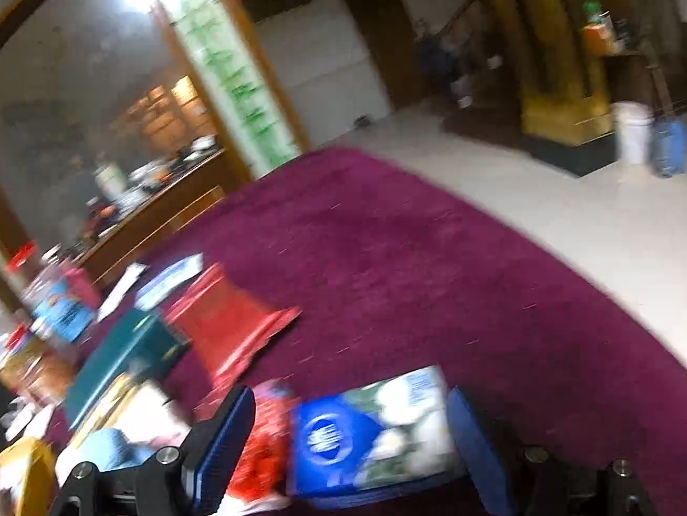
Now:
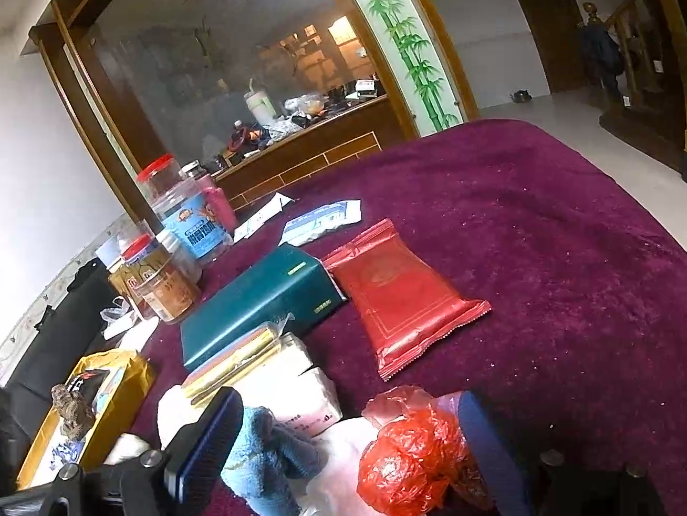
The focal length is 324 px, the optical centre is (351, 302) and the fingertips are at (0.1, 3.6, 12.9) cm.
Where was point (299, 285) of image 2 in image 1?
[146, 336]
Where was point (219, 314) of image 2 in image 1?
[90, 378]
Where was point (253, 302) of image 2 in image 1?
[112, 360]
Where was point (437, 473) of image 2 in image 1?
[261, 451]
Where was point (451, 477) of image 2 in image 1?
[279, 453]
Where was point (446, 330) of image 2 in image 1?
[263, 341]
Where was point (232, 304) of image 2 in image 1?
[98, 367]
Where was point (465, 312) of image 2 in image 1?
[276, 322]
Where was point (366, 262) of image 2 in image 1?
[201, 305]
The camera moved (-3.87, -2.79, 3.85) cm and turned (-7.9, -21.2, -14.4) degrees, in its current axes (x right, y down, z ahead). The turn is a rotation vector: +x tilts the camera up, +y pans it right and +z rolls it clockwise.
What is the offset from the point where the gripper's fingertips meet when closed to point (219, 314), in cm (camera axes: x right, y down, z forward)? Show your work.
Match in image 1: (90, 378)
Lens distortion: large, but it mostly cancels out here
Without the rotation = (90, 378) rotated by (7.9, 21.2, 14.4) degrees = (245, 282)
Parallax in y = 282 - 314 = -32 px
Pixels from centre = 282 - 302 = -20 px
Depth = (focal length × move down - pixels from centre × move ahead) / parallax = (324 × (-2.79) - (-20) × 3.85) / (-32) = (-903.96 - (-77)) / (-32) = -826.96 / (-32) = 25.8 cm
Right of the camera ≈ -11.2 cm
Down from the camera ≈ 1.0 cm
Offset = (right, down, depth) - fingertips = (-11.2, 1.0, 25.8) - (0.1, 3.6, 12.9) = (-11.3, -2.6, 12.9) cm
Would the fingertips close on that exact spot? no
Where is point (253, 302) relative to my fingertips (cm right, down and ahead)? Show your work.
Match in image 1: (112, 360)
Lens distortion: large, but it mostly cancels out here
Without the rotation = (112, 360) rotated by (7.9, 21.2, 14.4) degrees = (262, 272)
Parallax in y = 272 - 302 = -30 px
Pixels from centre = 272 - 302 = -30 px
Depth = (focal length × move down - pixels from centre × move ahead) / parallax = (324 × (-2.79) - (-30) × 3.85) / (-30) = (-903.96 - (-115.5)) / (-30) = -788.46 / (-30) = 26.3 cm
Right of the camera ≈ -8.2 cm
Down from the camera ≈ 0.0 cm
Offset = (right, down, depth) - fingertips = (-8.2, 0.0, 26.3) - (0.1, 3.6, 12.9) = (-8.3, -3.6, 13.4) cm
Would the fingertips close on that exact spot? no
